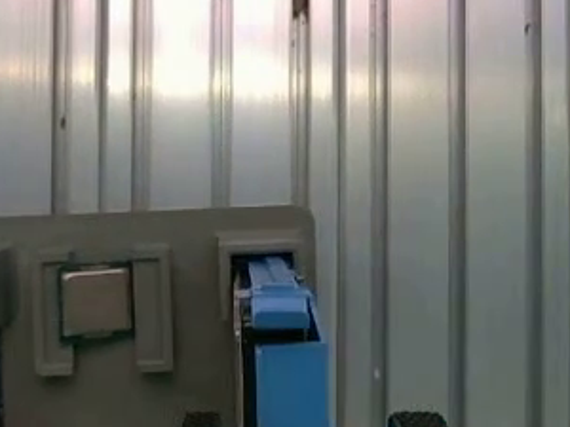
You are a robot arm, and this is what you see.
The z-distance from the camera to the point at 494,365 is 39.2 centimetres.
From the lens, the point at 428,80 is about 38.4 centimetres away.
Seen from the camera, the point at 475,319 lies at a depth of 39.0 centimetres.
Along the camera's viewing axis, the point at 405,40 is 38.2 centimetres out.
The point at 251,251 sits 34.1 centimetres from the camera.
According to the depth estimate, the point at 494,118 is 38.7 centimetres from the camera.
